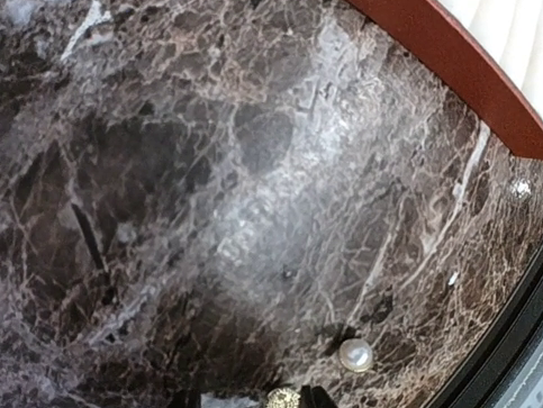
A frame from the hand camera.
measured depth of the dark veined marble-look table at 172,154:
9 centimeters.
direct distance the small white pearl bead at 356,354–the small round gold-toned metal stud at 282,405:
3 centimeters.
distance camera to the small round gold-toned metal stud at 282,405:
11 centimeters.
the small white pearl bead at 356,354 camera range:
11 centimeters.
camera range to the spot at 202,8:
8 centimeters.
more distant: the spot at 165,329 or the spot at 390,328:
The spot at 390,328.
